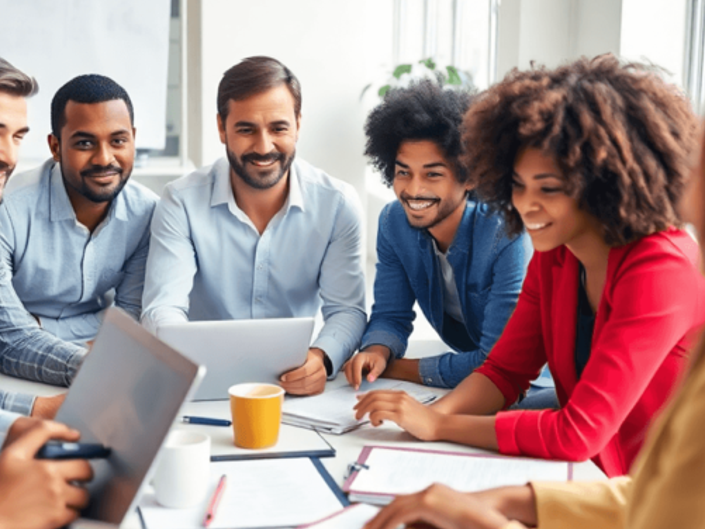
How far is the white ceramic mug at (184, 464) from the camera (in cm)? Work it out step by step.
Edge pixels: (180, 428), (180, 508)
Physical size across the view ≈ 10.3 cm
Size in pixels = 508 − 428 = 80 px
Focal length ≈ 960 px
Distance = focal length × physical size ÷ size in pixels = 960 × 10.3 ÷ 80 = 123.6 cm
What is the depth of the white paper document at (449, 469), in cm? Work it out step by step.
Edge pixels: (353, 466), (569, 479)
Physical size across the view ≈ 30.7 cm
Size in pixels = √((569 − 353)² + (479 − 466)²) = 216 px
Distance = focal length × physical size ÷ size in pixels = 960 × 30.7 ÷ 216 = 136.4 cm
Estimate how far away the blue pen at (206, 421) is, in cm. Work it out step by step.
Edge pixels: (182, 419), (231, 423)
Physical size across the view ≈ 8.2 cm
Size in pixels = √((231 − 182)² + (423 − 419)²) = 49 px
Distance = focal length × physical size ÷ size in pixels = 960 × 8.2 ÷ 49 = 160.7 cm
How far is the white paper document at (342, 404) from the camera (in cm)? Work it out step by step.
Edge pixels: (282, 420), (439, 394)
Physical size across the view ≈ 27.7 cm
Size in pixels = √((439 − 282)² + (420 − 394)²) = 159 px
Distance = focal length × physical size ÷ size in pixels = 960 × 27.7 ÷ 159 = 167.2 cm
